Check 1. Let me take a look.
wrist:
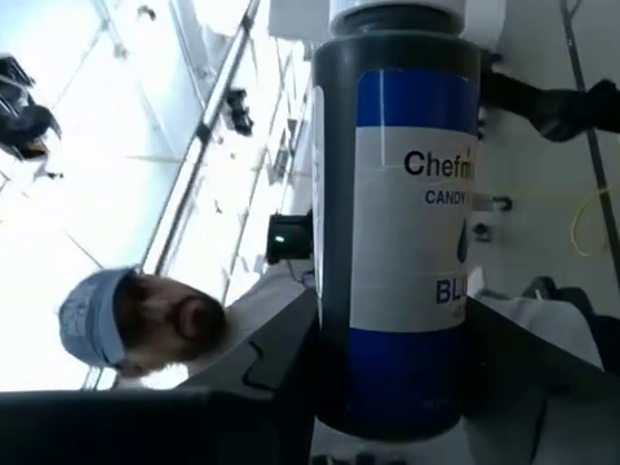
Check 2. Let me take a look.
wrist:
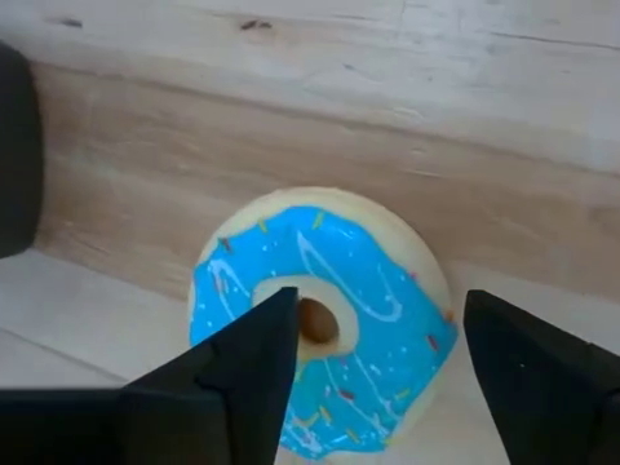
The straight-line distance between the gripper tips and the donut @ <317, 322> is 23 mm.
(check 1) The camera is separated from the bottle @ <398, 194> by 79 mm.
